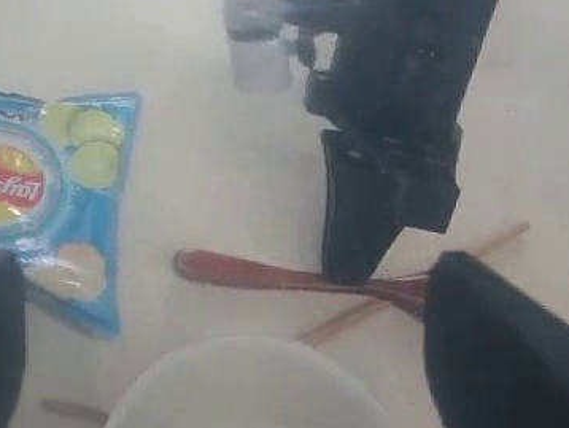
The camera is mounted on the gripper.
Can you tell how far pixel x=482, y=247 is from the camera? (Unit: cm) Answer in a sentence.
Judging by eye, pixel x=482, y=247 is 44.3 centimeters from the camera.
Which is nearest the camera out of pixel x=359, y=54 and pixel x=298, y=148? Answer in a sentence.
When pixel x=359, y=54 and pixel x=298, y=148 are compared by distance to the camera, the closer is pixel x=359, y=54.
For the log: distance between pixel x=298, y=148 and pixel x=482, y=247? (Unit: cm) Answer in a sentence.
The direct distance between pixel x=298, y=148 and pixel x=482, y=247 works out to 11.4 centimeters.
In terms of distance to the camera, which is greater: pixel x=539, y=307 or pixel x=274, y=266? Answer in a sentence.
For pixel x=539, y=307 versus pixel x=274, y=266, the deeper object is pixel x=274, y=266.
Straight-line distance, pixel x=54, y=62 to pixel x=175, y=183? (Unit: cm) Answer in a sentence.
The real-world distance between pixel x=54, y=62 and pixel x=175, y=183 is approximately 9.8 centimeters.
How far is it from pixel x=359, y=54 over to pixel x=539, y=307? (Unit: cm) Answer in a sentence.
The actual distance between pixel x=359, y=54 and pixel x=539, y=307 is close to 22.8 centimeters.
